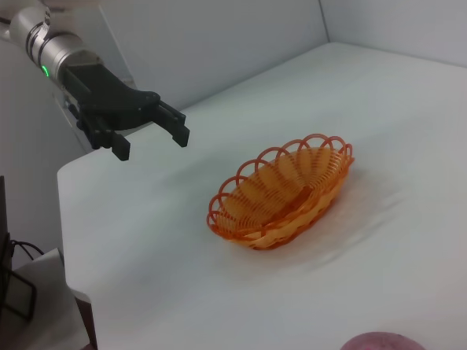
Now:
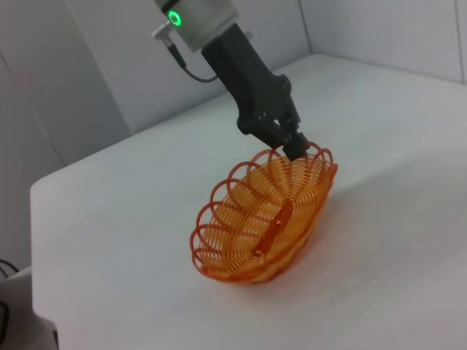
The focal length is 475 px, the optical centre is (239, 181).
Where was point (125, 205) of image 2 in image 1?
[149, 188]
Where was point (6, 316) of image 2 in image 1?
[34, 295]
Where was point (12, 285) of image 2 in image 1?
[38, 266]
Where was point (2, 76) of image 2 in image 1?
[28, 65]
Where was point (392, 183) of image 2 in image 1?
[407, 166]
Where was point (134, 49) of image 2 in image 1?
[156, 38]
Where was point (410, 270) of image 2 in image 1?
[423, 246]
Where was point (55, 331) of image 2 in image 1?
[88, 304]
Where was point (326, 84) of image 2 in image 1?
[343, 72]
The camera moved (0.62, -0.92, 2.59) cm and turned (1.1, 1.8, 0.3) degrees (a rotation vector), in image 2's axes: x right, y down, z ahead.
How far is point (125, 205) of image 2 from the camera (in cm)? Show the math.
In image 1: (149, 188)
Lens distortion: small
Corrected for the turn = (149, 188) rotated by (-1.1, -1.8, -0.3) degrees = (133, 198)
Disparity in x = 133 - 125 = 8 px, too small to triangulate
Depth: about 66.1 cm
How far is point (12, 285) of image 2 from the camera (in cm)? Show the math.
In image 1: (38, 266)
Lens distortion: small
Corrected for the turn = (38, 266) rotated by (-1.1, -1.8, -0.3) degrees = (20, 278)
Disparity in x = 20 - 12 = 8 px, too small to triangulate
Depth: about 105.7 cm
